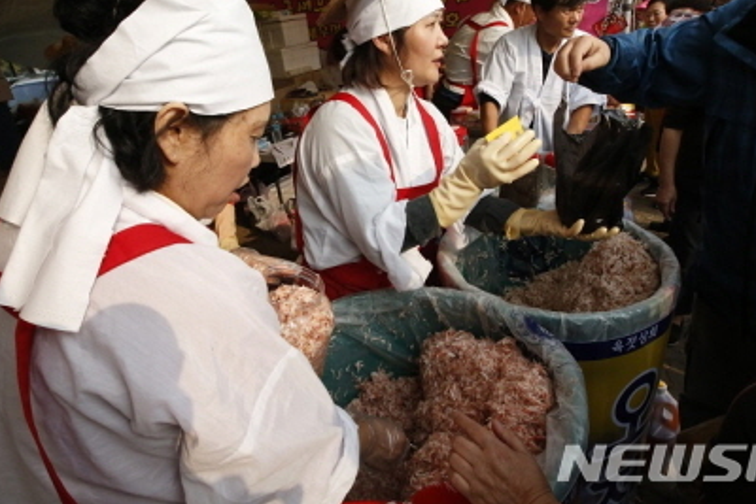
Going straight from the woman wearing straw hat at (399, 136) to the white head scarf at (84, 174) covers 32.2 inches.
Straight-line distance, the black plastic bag at (598, 168) to the yellow rubber glove at (482, 174): 9.7 inches.
Looking at the white head scarf at (84, 174) and the black plastic bag at (598, 168), the one further back is the black plastic bag.
The distance from the camera to the yellow rubber glove at (482, 174) is 46.7 inches.
